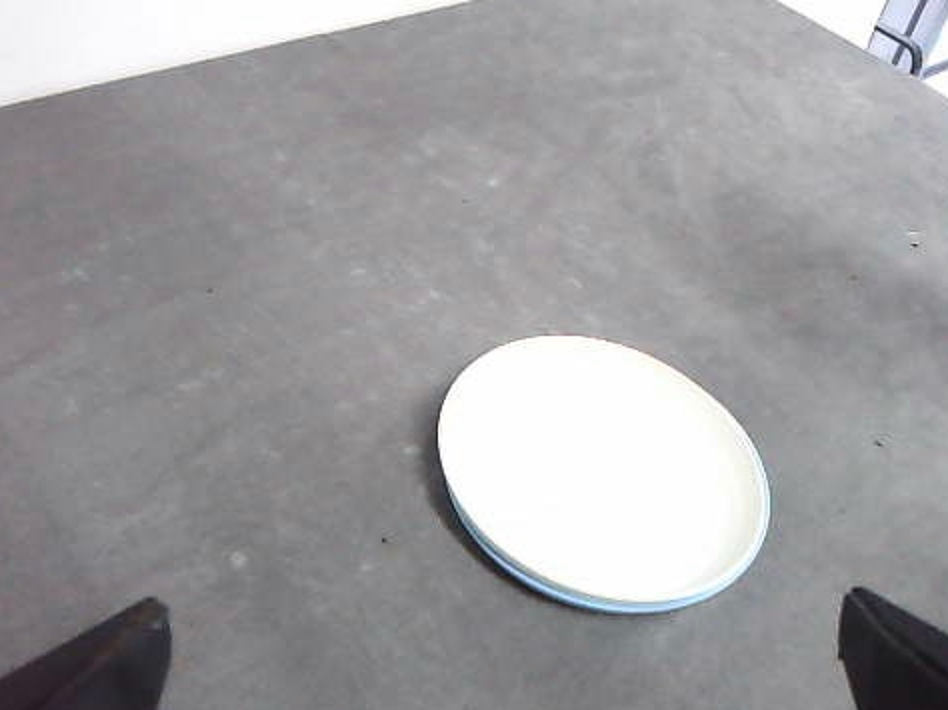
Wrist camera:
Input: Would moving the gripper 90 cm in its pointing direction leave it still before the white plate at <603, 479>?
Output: No.
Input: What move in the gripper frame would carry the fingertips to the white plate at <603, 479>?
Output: Right 2.2 in, down 6.7 in, forward 15.9 in.
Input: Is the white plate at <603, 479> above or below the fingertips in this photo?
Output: Above.
